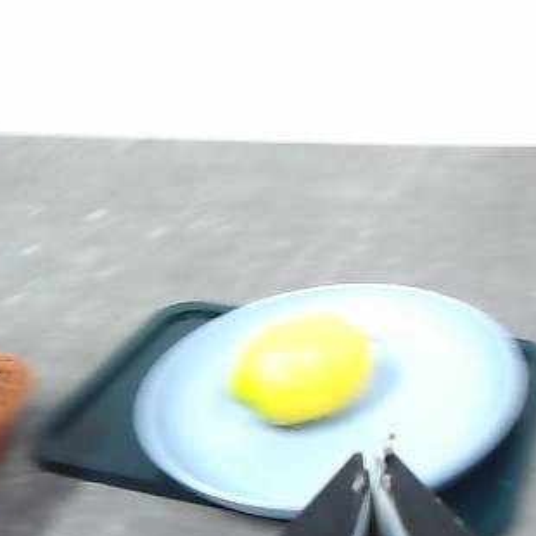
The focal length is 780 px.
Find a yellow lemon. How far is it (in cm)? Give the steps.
Position in the image: (303, 367)
Edge pixels: (231, 387), (372, 351)
Size in the image = √((372 − 231)² + (387 − 351)²) = 146 px
Actual size ≈ 7.3 cm
Distance from the camera = focal length × actual size ÷ size in the image = 780 × 7.3 ÷ 146 = 39.0 cm
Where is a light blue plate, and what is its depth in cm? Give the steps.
Position in the image: (446, 393)
Edge pixels: (136, 433), (522, 359)
Size in the image = √((522 − 136)² + (433 − 359)²) = 393 px
Actual size ≈ 19.8 cm
Distance from the camera = focal length × actual size ÷ size in the image = 780 × 19.8 ÷ 393 = 39.3 cm
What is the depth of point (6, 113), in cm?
88.2
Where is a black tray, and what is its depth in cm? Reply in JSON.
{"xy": [89, 438], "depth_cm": 42.1}
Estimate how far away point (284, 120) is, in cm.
79.9
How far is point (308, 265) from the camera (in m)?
0.581
